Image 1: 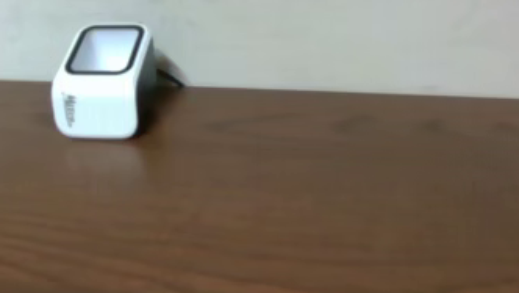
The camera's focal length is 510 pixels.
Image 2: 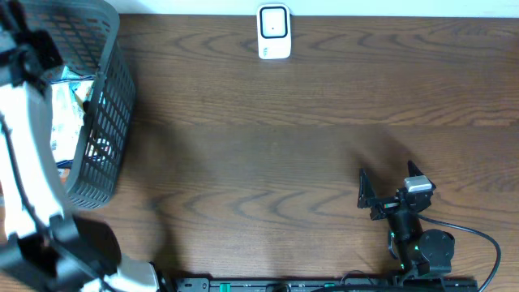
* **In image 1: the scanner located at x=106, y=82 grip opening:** 104 millimetres
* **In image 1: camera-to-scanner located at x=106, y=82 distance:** 491 millimetres
